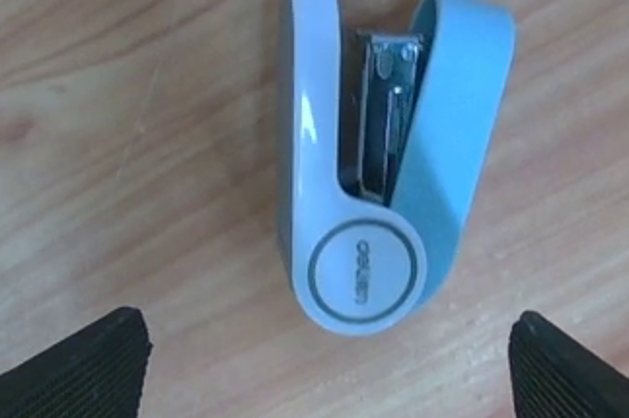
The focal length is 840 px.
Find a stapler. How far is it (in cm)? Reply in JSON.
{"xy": [392, 96], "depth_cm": 15.8}
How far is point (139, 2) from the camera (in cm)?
16.3
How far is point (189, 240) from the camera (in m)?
0.178
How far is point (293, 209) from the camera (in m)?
0.153
